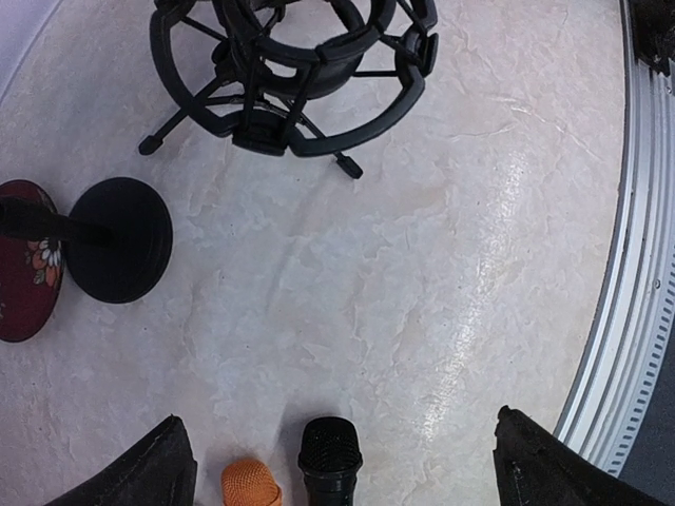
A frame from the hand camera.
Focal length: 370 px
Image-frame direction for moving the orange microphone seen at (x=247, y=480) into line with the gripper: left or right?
Right
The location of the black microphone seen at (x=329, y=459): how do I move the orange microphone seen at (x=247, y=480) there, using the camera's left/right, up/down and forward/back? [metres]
Right 0.064 m; up 0.024 m; back 0.001 m
